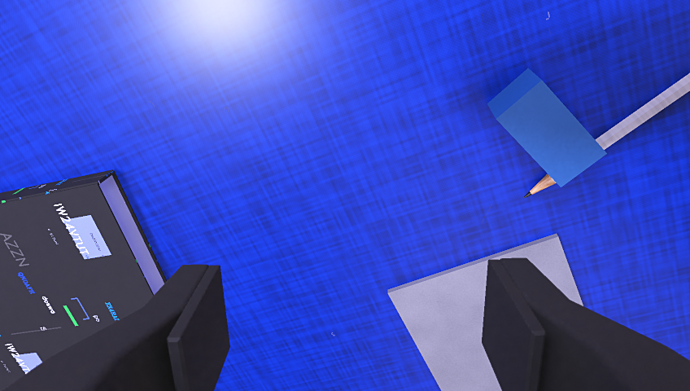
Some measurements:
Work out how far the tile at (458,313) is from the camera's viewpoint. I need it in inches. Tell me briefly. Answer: Estimated at 11.7in.
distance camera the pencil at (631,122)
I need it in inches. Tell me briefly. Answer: 9.2in from the camera.
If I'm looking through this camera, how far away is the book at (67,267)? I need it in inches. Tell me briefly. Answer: 11.6in.
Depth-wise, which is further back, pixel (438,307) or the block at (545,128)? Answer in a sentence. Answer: Pixel (438,307), it's more distant.
